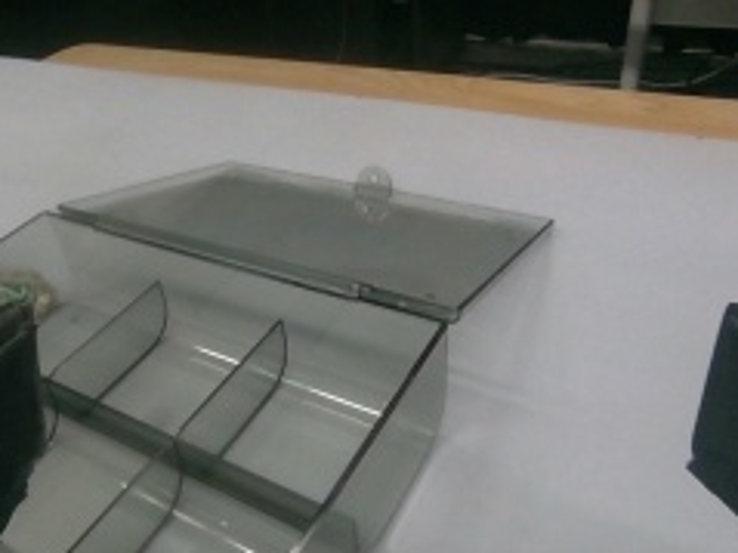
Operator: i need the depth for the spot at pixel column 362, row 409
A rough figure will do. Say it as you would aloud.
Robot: nine inches
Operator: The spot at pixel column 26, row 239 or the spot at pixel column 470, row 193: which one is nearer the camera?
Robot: the spot at pixel column 26, row 239
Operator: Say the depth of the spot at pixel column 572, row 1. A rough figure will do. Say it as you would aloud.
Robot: eighty-two inches
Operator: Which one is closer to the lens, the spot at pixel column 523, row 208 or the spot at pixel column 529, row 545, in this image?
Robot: the spot at pixel column 529, row 545
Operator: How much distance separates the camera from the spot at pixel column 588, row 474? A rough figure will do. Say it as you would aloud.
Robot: eight inches
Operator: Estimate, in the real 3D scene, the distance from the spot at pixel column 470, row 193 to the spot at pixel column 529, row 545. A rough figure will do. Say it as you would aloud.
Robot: eight inches
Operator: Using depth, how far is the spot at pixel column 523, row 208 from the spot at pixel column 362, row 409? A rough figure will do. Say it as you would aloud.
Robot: six inches
